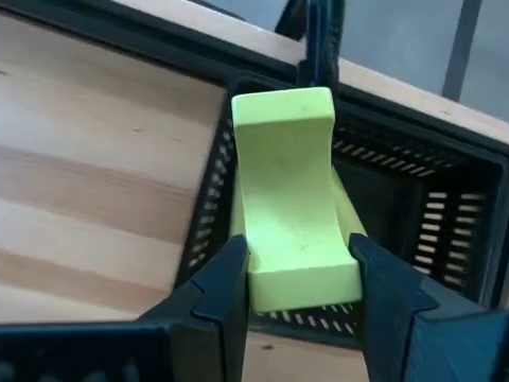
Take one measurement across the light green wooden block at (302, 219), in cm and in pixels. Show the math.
Physical size ~ 6.0 cm
Opposite edges: (288, 90), (312, 306)
Apparent size = sqrt((312 - 288)**2 + (306 - 90)**2) = 217 px
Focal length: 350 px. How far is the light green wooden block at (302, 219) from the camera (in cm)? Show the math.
Distance = focal length * physical size / apparent size = 350 * 6.0 / 217 = 9.7 cm
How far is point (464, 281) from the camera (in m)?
0.199
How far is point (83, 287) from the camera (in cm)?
19.1
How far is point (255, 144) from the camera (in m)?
0.101
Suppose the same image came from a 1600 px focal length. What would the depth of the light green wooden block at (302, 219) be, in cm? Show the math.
Distance = focal length * physical size / apparent size = 1600 * 6.0 / 217 = 44.2 cm
